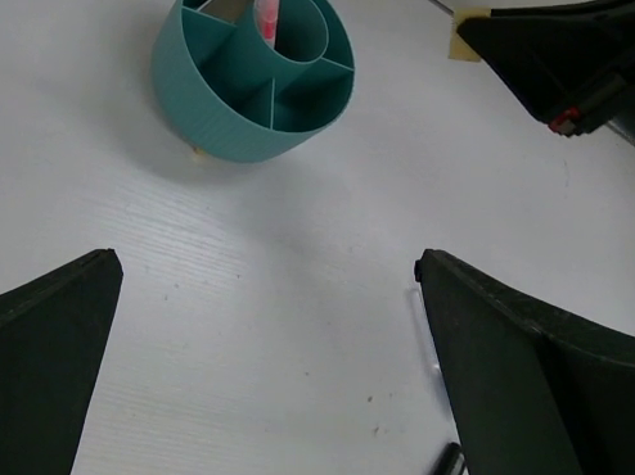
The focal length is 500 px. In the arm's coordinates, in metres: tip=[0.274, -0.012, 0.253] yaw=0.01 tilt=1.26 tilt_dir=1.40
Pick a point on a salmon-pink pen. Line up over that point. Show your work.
Salmon-pink pen: at (266, 4)
Where the gripper would land: (105, 324)
Gap right in the picture ≈ 0.053 m
Gap up in the picture ≈ 0.193 m
Picture right, in the arm's axes = (cos(yaw), sin(yaw)) = (cos(0.01), sin(0.01)) = (1.000, 0.010)
Picture up, in the arm's axes = (-sin(yaw), cos(yaw)) = (-0.010, 1.000)
Move = gap right * picture right + gap up * picture up = 0.053 * (1.000, 0.010) + 0.193 * (-0.010, 1.000) = (0.051, 0.194) m
New position = tip + move = (0.274, -0.012) + (0.051, 0.194) = (0.325, 0.182) m
Length of the move = sqrt(0.051^2 + 0.194^2) = 0.201 m
Lined up to begin with (within 0.02 m)? 0.201 >= 0.02, so no
